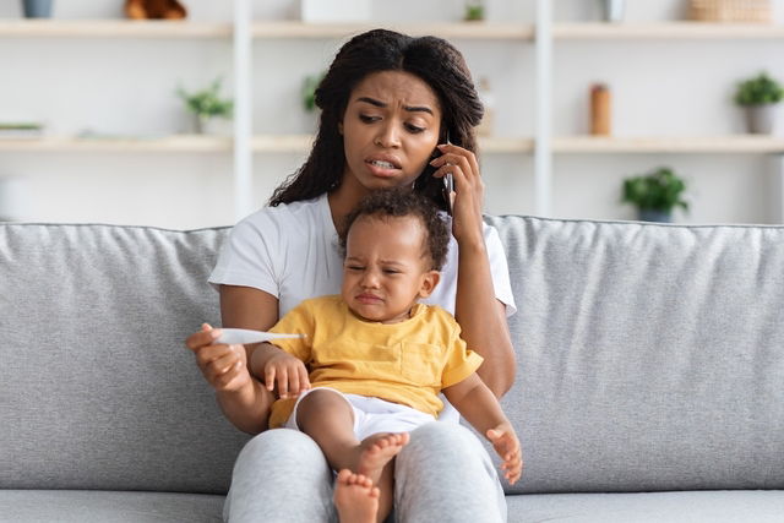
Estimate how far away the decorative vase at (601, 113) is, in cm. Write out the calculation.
Opposite edges: (600, 83), (600, 136)
Actual size ≈ 22.6 cm
Size in the image = 136 − 83 = 53 px
Focal length ≈ 1110 px
Depth = focal length × actual size ÷ size in the image = 1110 × 22.6 ÷ 53 = 473.3 cm
